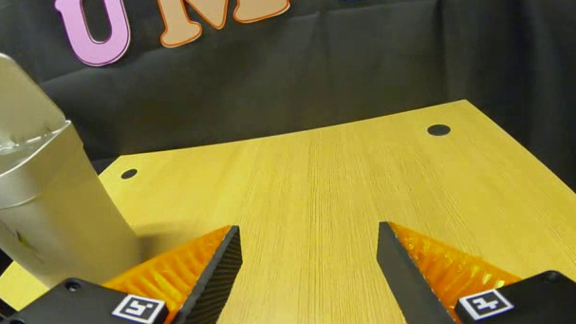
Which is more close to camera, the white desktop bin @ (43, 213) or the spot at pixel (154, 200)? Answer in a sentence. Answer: Comparing how far the white desktop bin @ (43, 213) and the spot at pixel (154, 200) are from the camera, the nearer is the white desktop bin @ (43, 213).
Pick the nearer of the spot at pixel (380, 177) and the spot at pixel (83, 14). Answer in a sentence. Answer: Looking at the spot at pixel (380, 177) and the spot at pixel (83, 14), the camera sits closer to the spot at pixel (380, 177).
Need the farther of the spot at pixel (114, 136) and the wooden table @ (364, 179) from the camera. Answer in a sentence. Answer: Of the two, the spot at pixel (114, 136) and the wooden table @ (364, 179), the farther is the spot at pixel (114, 136).
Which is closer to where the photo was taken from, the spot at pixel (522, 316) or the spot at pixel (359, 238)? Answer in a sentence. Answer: In this photo, of the spot at pixel (522, 316) and the spot at pixel (359, 238), the one closer to the camera is the spot at pixel (522, 316).
